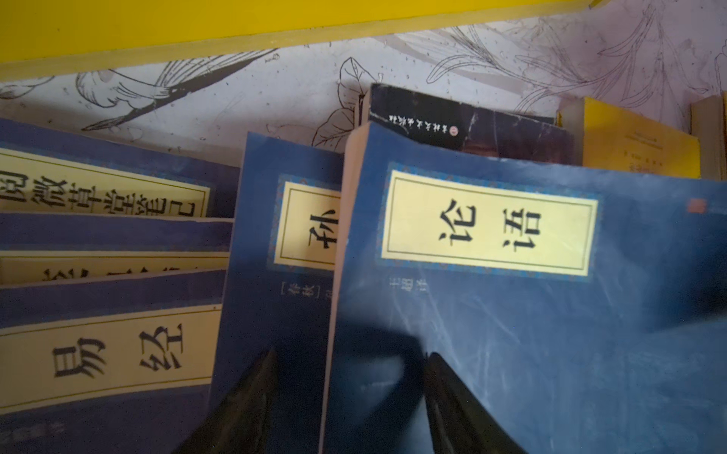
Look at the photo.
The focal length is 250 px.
What's the remaining forward stroke to the black book at x=472, y=125? Answer in a sentence.

That'd be 3.8 inches.

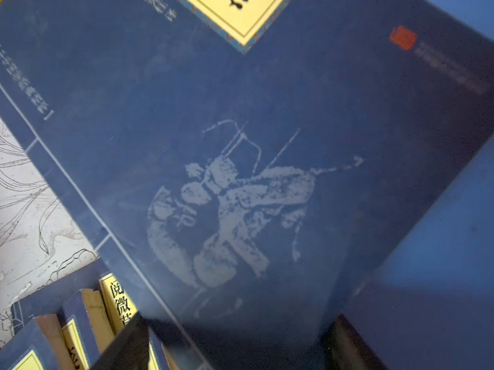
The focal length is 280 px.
What's the remaining forward stroke to the yellow label at x=241, y=15? Answer in a sentence.

That'd be 1.9 inches.

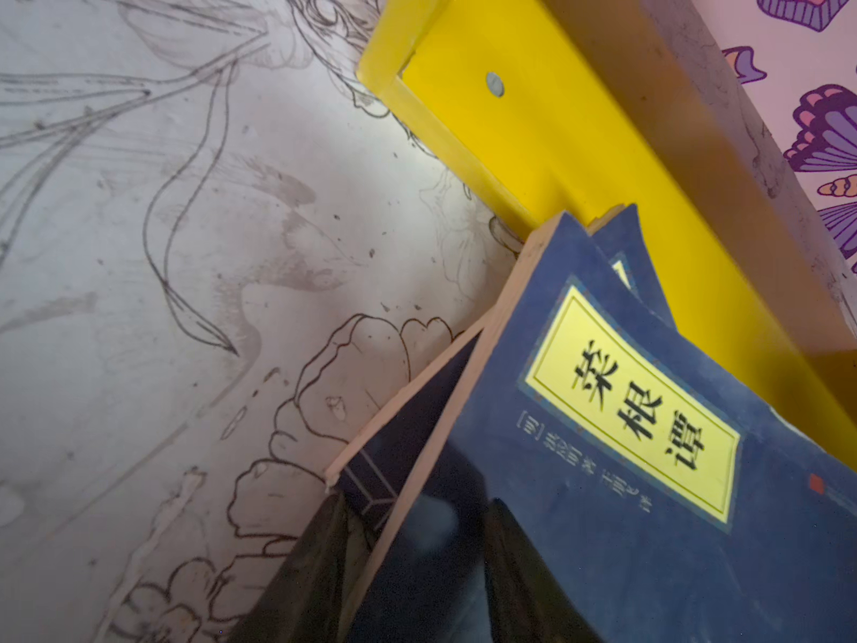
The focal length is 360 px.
What's the remaining forward stroke to the top navy book at x=642, y=445? Answer in a sentence.

That'd be 0.9 inches.

